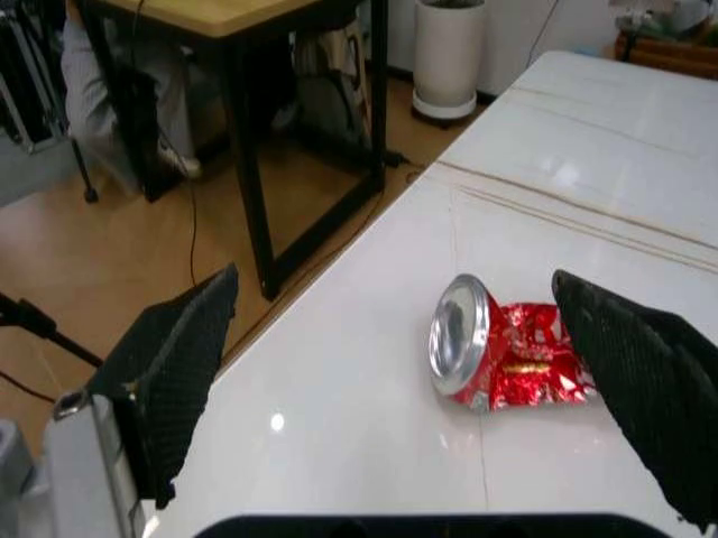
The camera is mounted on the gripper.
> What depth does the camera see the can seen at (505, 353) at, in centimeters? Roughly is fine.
22 cm
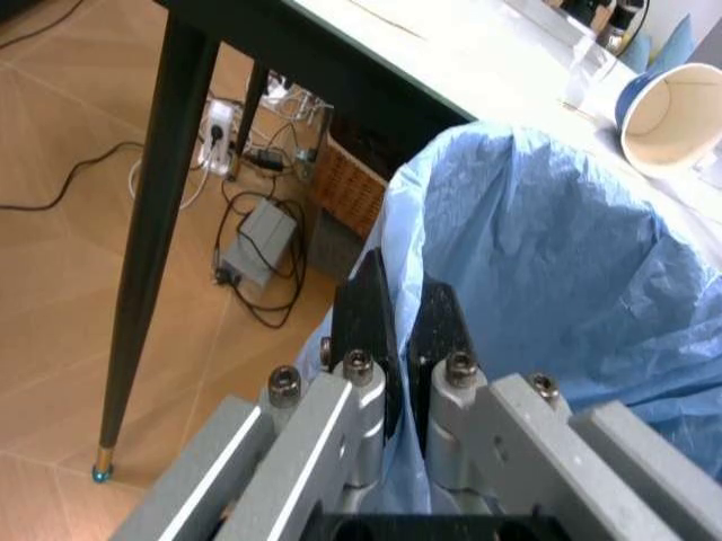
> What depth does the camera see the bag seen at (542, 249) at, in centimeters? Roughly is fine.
21 cm
